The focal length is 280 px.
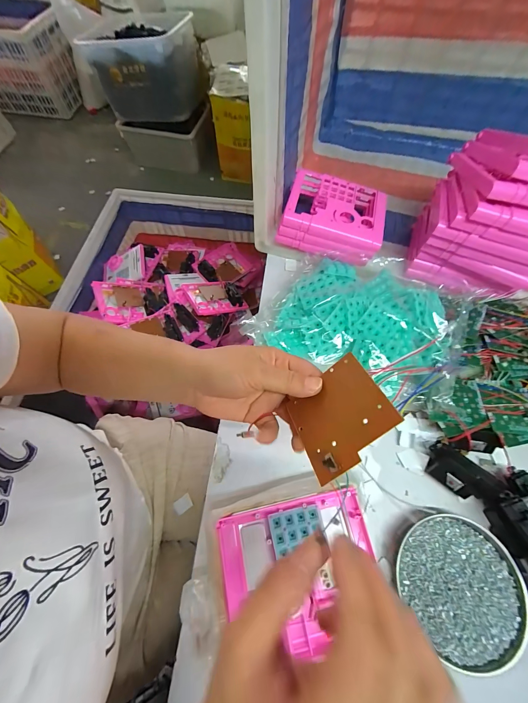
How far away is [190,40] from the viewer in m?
1.227

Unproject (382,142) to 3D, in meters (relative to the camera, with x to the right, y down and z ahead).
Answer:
(0.280, -0.494, 0.651)

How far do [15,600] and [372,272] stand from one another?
540 mm

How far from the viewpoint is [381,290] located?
1.441ft

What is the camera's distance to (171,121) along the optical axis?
142.6cm

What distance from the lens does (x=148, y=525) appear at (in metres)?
0.362

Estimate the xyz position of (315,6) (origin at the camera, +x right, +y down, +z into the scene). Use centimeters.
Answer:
(7.0, -46.9, 37.5)

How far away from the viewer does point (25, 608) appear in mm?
173

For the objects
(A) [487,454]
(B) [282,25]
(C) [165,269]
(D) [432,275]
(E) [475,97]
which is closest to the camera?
(B) [282,25]

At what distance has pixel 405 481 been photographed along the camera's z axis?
1.207ft

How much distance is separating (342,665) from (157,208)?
3.832 feet

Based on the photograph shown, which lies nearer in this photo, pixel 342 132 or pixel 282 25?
pixel 282 25

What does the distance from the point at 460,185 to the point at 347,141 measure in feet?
1.285

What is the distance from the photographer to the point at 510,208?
1.110 feet

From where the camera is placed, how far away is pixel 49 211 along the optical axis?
5.052 feet

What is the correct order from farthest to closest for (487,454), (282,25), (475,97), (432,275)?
(475,97) > (432,275) > (487,454) > (282,25)

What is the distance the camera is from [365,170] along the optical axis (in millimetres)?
616

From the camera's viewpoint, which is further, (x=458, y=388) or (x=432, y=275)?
(x=432, y=275)

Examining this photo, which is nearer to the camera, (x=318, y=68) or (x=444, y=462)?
(x=444, y=462)

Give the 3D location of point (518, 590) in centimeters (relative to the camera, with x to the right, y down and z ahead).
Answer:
(28.2, 26.5, 30.7)

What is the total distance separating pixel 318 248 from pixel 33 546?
0.480 meters

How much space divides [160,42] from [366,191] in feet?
4.525

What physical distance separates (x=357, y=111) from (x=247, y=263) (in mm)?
501
